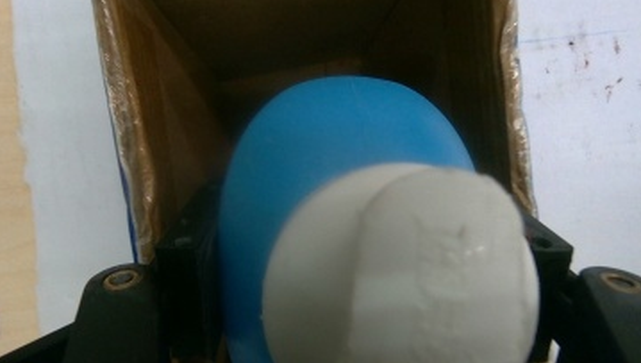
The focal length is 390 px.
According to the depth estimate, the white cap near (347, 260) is 5.8 centimeters from the camera.
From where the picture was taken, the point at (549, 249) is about 7.5 centimeters away.
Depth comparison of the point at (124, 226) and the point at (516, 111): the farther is the point at (124, 226).
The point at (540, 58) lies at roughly 26.6 centimeters from the camera.
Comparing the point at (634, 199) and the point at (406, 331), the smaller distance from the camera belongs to the point at (406, 331).
